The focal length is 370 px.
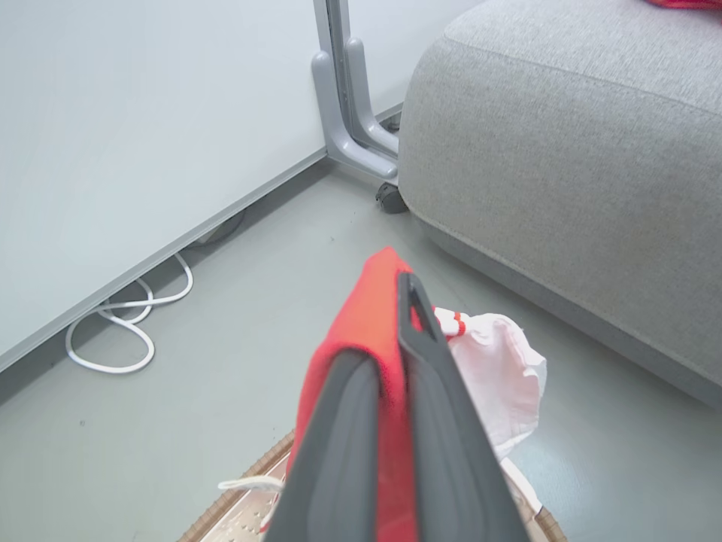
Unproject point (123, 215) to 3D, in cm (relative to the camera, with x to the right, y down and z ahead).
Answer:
(-31.1, -7.4, 51.0)

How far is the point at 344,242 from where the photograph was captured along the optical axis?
0.657 m

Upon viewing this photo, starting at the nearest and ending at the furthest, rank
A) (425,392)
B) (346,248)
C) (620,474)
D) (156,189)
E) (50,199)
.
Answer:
(425,392), (620,474), (50,199), (156,189), (346,248)

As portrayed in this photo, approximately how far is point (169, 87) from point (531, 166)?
0.441 m

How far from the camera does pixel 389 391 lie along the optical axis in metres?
0.074

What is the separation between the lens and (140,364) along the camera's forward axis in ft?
1.770

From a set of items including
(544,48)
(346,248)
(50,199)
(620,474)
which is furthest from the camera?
(346,248)

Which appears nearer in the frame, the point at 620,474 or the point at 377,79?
the point at 620,474

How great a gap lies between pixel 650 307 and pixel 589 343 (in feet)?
0.564

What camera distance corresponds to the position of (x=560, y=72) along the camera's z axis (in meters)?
0.293

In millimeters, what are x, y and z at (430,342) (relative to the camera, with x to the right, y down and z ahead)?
(15, 15, 77)

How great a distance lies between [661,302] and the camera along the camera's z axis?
0.306m

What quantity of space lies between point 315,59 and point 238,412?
0.540m

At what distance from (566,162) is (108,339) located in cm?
64.6

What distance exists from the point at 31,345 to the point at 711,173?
0.751m

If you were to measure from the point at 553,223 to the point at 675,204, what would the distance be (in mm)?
106

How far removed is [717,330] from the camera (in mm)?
280

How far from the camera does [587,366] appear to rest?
45.5cm

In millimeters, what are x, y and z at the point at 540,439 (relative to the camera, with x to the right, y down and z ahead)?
(210, 198, 414)

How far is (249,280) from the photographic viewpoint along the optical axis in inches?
24.47

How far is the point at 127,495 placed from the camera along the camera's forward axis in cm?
43.9

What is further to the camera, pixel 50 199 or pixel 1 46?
pixel 50 199

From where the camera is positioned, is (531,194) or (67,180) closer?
(531,194)
